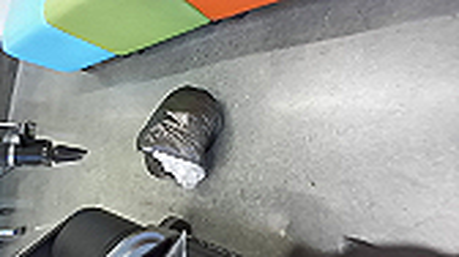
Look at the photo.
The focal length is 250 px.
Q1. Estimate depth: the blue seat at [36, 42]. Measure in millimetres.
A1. 1141 millimetres

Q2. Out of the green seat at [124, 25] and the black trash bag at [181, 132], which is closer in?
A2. the black trash bag

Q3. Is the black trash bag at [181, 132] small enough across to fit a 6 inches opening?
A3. nope

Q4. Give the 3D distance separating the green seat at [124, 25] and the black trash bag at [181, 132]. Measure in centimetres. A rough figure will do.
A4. 52 centimetres

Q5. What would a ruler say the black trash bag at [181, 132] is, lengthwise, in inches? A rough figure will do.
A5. 13 inches

